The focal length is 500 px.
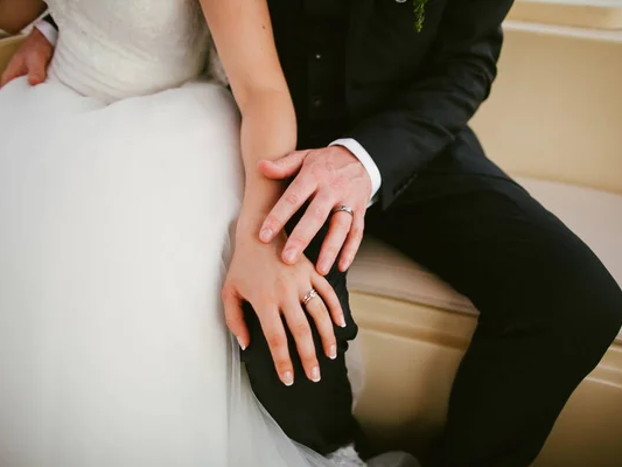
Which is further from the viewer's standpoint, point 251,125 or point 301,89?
point 301,89

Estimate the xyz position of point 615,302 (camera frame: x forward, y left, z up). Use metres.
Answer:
(0.66, -0.41, -0.09)

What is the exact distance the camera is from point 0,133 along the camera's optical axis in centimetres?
67

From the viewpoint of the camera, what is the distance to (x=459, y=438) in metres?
0.74

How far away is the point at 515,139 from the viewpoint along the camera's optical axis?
113cm

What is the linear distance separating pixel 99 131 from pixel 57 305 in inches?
9.3

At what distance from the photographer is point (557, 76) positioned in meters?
1.06

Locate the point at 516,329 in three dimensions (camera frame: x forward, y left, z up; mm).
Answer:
(684, -283, -133)

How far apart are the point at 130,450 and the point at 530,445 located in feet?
1.80

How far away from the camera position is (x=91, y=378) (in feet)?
1.73

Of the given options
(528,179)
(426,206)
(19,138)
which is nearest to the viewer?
(19,138)

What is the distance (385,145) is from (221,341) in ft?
1.13

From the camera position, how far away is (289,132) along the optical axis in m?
0.69

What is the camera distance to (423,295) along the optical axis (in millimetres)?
767

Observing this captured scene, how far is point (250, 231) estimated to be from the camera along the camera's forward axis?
594mm

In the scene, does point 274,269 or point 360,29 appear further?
point 360,29

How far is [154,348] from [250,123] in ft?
1.06

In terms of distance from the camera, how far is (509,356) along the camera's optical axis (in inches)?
27.2

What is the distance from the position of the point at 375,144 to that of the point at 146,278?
1.15ft

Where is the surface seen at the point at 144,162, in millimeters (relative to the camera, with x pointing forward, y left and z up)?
(626, 207, 88)

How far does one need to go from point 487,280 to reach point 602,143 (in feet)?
1.94

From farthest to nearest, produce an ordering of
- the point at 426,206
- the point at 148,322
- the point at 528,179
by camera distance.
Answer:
the point at 528,179
the point at 426,206
the point at 148,322
